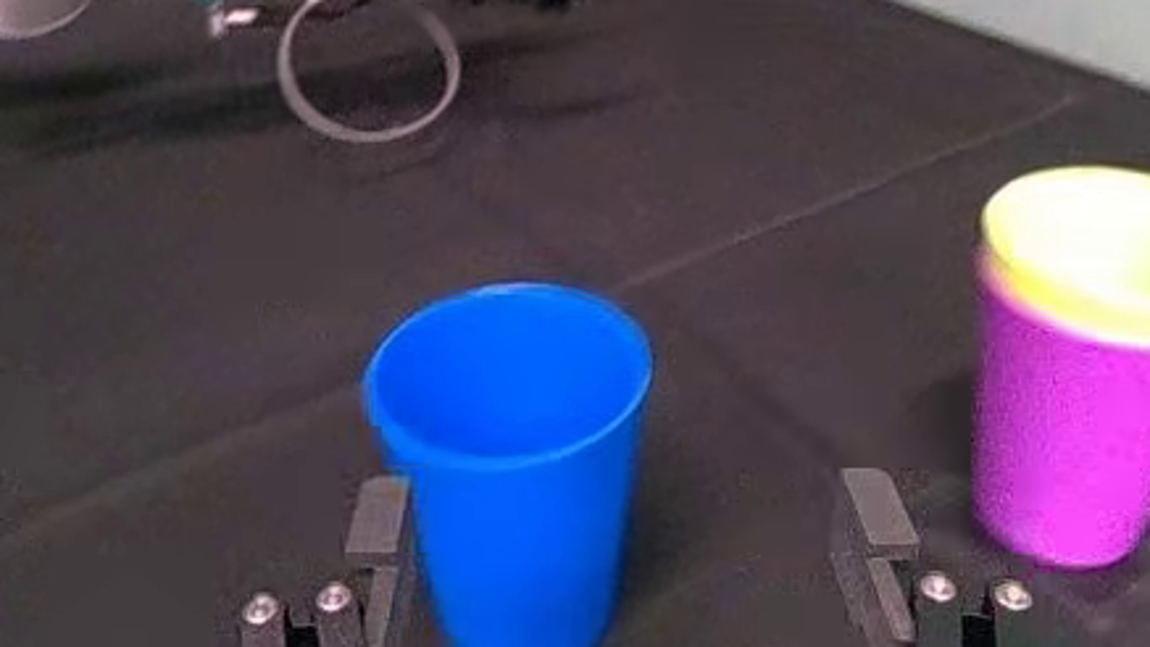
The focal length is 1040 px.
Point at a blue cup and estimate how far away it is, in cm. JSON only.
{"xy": [509, 466], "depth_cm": 21.0}
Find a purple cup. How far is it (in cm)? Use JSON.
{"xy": [1090, 424], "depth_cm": 24.7}
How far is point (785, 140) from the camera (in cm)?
50.9
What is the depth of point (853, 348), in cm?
36.6
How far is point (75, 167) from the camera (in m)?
0.505
